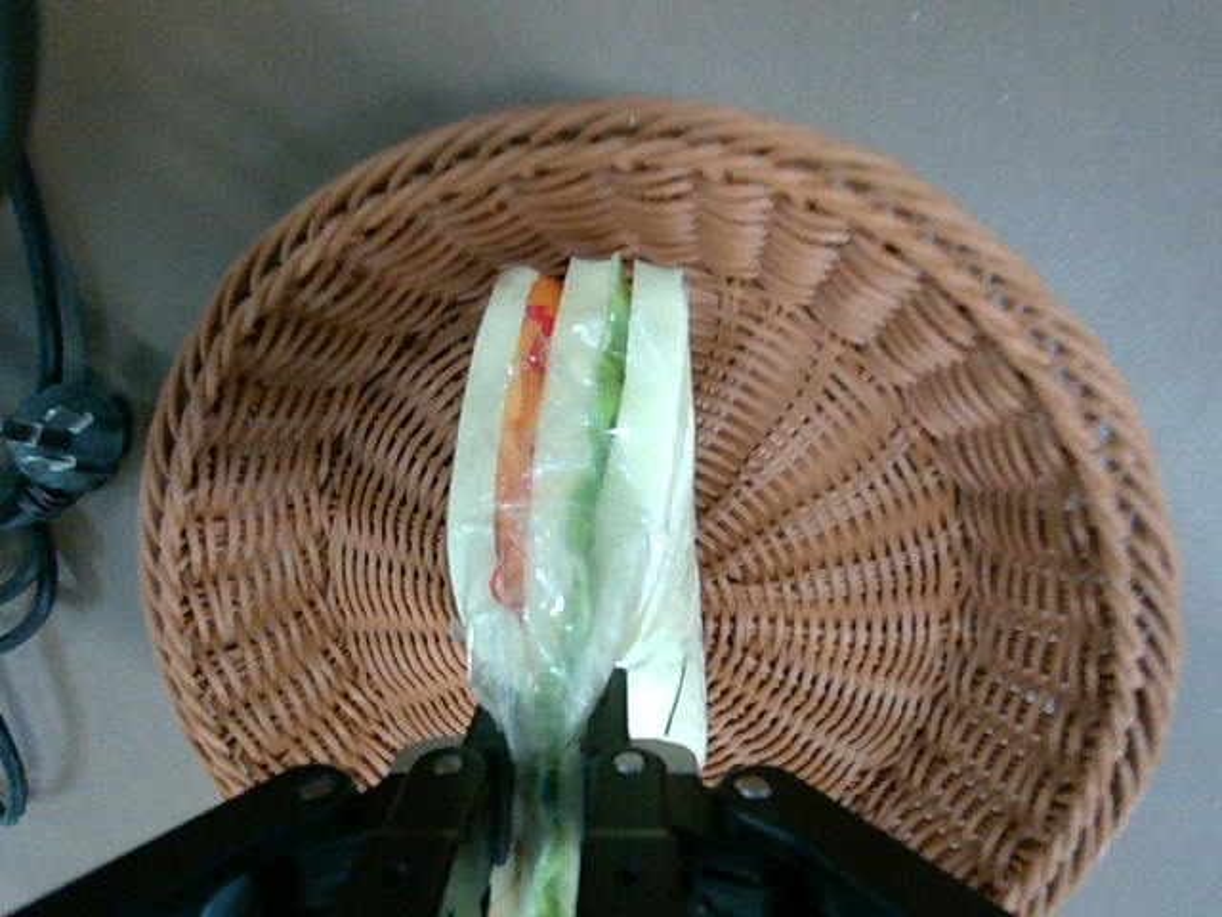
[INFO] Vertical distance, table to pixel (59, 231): 0.000 meters
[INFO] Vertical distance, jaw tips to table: 0.100 meters
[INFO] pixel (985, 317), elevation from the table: 0.057 meters
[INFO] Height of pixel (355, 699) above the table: 0.015 meters
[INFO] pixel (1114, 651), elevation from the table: 0.057 meters
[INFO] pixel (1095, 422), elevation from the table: 0.055 meters
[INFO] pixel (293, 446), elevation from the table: 0.022 meters
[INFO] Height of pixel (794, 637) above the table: 0.016 meters
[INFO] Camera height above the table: 0.237 meters
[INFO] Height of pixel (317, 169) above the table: 0.000 meters
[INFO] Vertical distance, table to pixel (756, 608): 0.016 meters
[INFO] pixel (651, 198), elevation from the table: 0.040 meters
